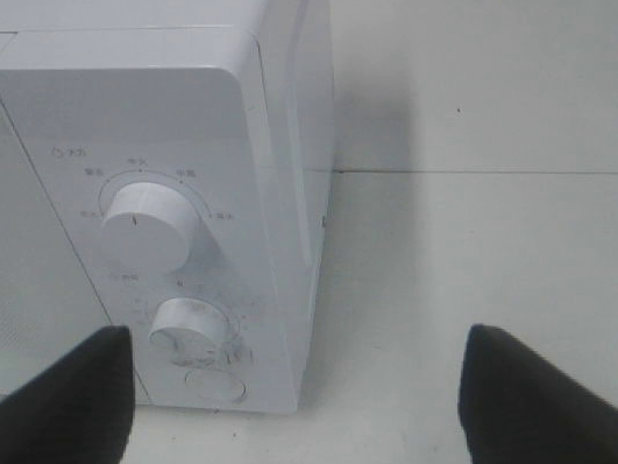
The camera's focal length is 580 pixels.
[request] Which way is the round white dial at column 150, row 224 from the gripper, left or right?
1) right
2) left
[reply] 2
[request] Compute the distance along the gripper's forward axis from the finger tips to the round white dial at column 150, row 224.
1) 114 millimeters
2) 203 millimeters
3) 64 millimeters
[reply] 1
